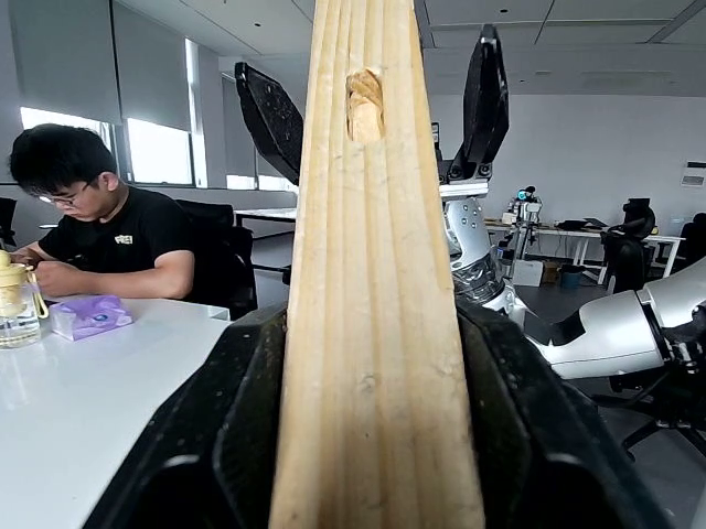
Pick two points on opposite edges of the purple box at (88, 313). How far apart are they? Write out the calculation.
Real size ≈ 8.6 cm
Edges: (84, 297), (95, 334)
Apparent size = √((95 − 84)² + (334 − 297)²) = 39 px
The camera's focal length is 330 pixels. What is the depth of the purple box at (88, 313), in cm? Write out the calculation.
Depth = focal length × real size / apparent size = 330 × 8.6 / 39 = 72.8 cm
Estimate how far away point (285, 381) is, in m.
0.069
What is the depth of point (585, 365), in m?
0.288
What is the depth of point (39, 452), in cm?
41.1
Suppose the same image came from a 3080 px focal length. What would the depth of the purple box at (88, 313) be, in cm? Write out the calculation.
Depth = focal length × real size / apparent size = 3080 × 8.6 / 39 = 679.2 cm
